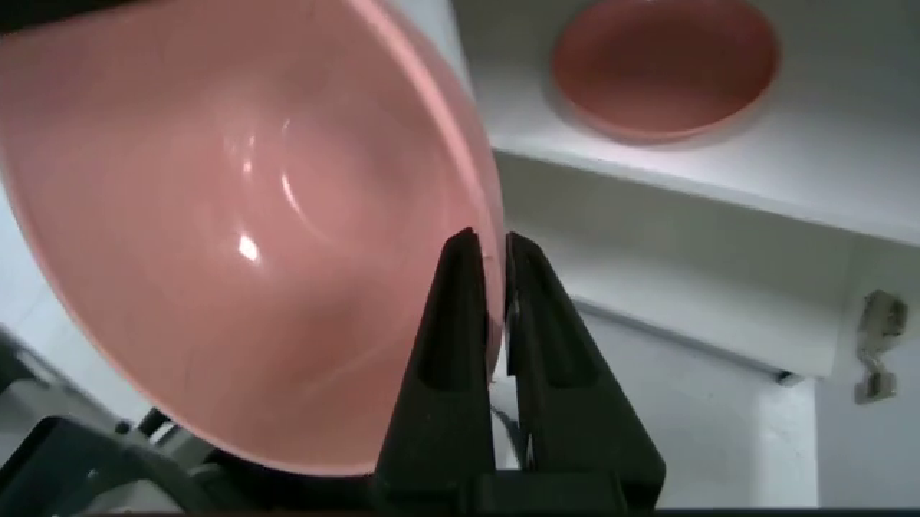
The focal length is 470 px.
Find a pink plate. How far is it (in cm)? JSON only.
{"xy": [666, 63], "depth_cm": 38.2}
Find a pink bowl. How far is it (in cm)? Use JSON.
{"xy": [250, 165], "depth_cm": 16.6}
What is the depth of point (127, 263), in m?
0.155
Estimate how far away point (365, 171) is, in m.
0.155
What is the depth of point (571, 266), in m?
0.640
